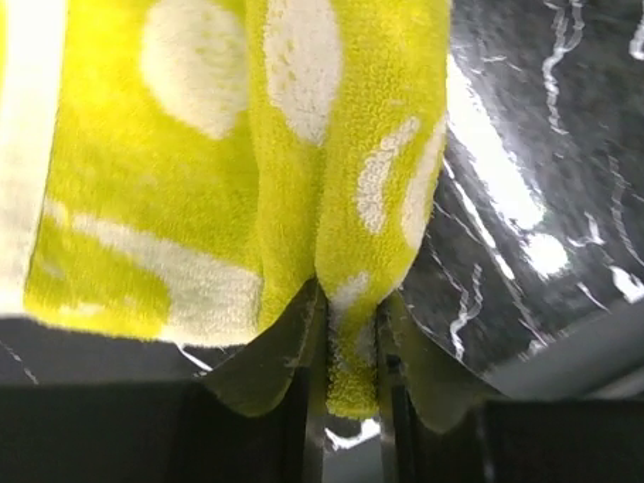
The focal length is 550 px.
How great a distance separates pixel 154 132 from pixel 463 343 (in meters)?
0.12

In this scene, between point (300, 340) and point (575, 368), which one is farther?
point (575, 368)

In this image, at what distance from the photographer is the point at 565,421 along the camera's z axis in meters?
0.03

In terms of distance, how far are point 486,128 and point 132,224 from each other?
10.5 cm

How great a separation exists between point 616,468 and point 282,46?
107 mm

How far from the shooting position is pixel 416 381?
0.08 metres

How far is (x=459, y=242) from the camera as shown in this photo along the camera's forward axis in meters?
0.17

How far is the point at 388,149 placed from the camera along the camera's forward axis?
0.380 feet

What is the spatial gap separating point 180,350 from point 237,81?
9.6cm

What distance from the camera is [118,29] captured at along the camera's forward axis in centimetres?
14.5

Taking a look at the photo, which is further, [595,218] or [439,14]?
[595,218]

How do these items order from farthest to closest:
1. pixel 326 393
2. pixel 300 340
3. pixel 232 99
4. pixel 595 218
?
1. pixel 595 218
2. pixel 232 99
3. pixel 326 393
4. pixel 300 340

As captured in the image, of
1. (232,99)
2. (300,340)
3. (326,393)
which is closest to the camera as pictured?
(300,340)

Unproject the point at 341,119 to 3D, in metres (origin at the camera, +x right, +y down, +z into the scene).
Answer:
(0.004, -0.026, 0.117)

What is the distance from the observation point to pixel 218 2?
14.2cm

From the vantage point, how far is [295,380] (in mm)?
85

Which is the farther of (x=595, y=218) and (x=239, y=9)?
(x=595, y=218)

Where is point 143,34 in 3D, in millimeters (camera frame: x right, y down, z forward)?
(-46, -54, 145)

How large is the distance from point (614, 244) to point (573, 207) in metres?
0.02

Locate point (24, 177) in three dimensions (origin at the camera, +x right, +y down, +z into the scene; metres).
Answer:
(-0.078, -0.017, 0.149)

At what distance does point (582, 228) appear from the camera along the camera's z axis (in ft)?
0.55

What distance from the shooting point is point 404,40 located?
0.11 m

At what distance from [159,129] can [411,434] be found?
10.8 cm
